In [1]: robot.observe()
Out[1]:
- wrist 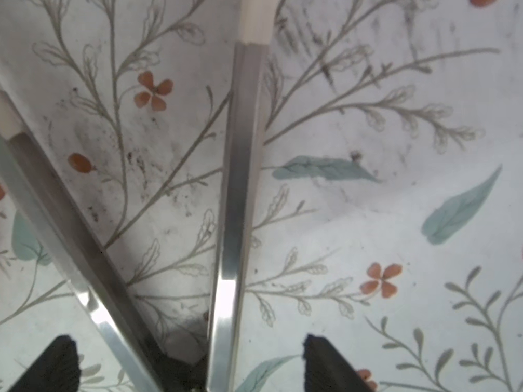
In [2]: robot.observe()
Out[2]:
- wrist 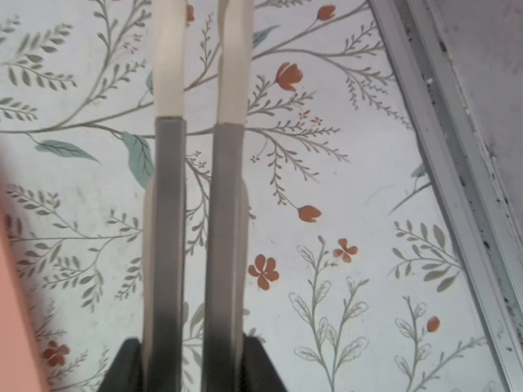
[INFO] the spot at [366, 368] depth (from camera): 0.210 m
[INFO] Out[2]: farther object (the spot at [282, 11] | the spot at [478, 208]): The spot at [478, 208]
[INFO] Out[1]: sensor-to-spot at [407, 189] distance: 0.131 m
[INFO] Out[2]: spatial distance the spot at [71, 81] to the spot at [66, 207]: 0.073 m
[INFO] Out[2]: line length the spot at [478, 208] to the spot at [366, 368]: 0.134 m
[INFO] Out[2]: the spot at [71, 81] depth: 0.191 m
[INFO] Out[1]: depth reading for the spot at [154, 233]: 0.119 m
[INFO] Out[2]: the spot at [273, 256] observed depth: 0.205 m
